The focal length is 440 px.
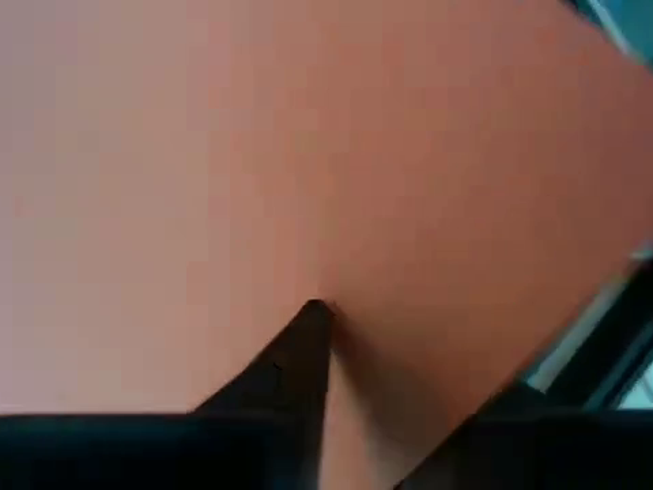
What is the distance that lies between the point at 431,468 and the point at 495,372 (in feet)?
0.061

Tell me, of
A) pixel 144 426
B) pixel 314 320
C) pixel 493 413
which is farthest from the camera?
pixel 314 320

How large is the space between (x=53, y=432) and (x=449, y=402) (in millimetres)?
51

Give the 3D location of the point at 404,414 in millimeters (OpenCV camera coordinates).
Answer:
(14, 31, 81)

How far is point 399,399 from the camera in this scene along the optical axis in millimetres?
83

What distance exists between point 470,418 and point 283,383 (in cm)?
2.6

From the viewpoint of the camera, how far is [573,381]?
0.761 ft

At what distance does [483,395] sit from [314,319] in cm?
3.9

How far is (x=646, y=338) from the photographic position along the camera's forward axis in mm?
239

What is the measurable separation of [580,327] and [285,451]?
239 millimetres

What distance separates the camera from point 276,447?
0.035m

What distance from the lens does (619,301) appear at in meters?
0.237

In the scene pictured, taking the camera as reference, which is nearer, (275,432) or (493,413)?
(275,432)

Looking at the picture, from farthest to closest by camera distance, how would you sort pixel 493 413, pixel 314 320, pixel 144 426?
pixel 314 320, pixel 493 413, pixel 144 426

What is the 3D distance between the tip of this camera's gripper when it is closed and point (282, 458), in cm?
7.4

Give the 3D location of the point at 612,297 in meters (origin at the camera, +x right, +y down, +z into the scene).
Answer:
(0.152, 0.028, 0.237)

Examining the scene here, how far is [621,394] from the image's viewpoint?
23.7 cm

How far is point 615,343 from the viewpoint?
9.26 inches

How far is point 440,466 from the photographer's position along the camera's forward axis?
0.067 m

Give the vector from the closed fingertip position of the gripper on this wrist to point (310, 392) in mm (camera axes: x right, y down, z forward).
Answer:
(-10, 2, -46)

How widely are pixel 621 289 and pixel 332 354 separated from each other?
0.688ft

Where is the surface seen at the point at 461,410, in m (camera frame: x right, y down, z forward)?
(0.019, 0.023, 0.061)

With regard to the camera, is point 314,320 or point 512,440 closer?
point 512,440

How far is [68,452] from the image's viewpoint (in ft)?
0.111
